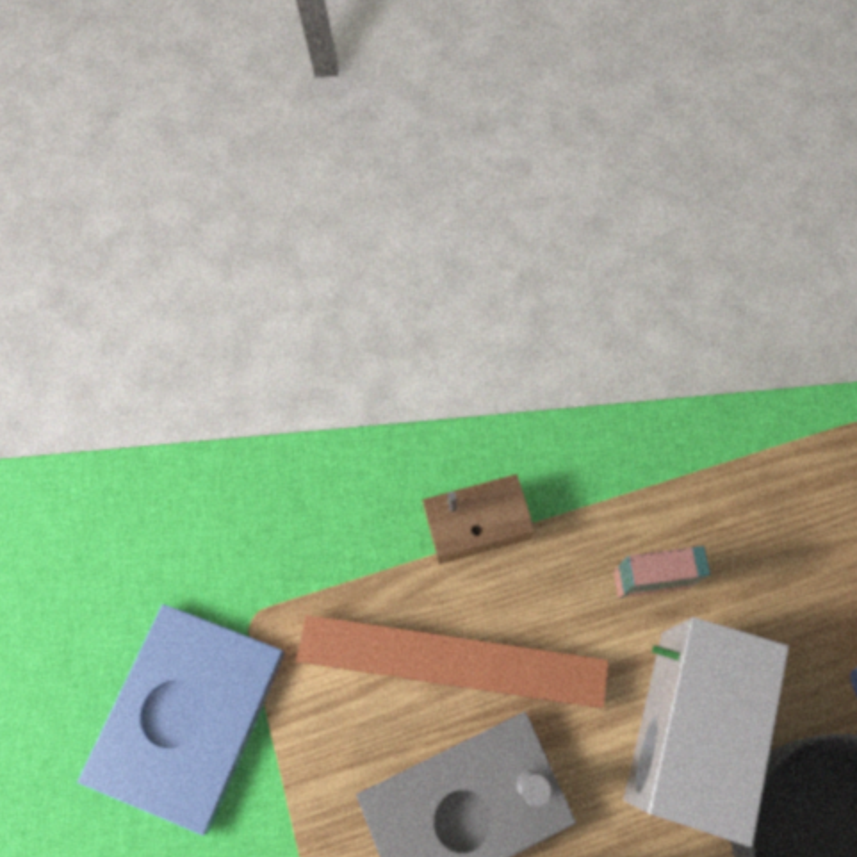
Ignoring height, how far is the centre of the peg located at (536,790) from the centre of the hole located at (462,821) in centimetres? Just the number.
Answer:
4.3
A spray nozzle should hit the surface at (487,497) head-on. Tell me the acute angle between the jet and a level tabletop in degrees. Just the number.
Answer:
90
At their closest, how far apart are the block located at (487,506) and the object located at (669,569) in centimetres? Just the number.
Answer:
5.6
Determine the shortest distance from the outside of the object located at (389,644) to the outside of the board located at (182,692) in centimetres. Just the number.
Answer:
1.1
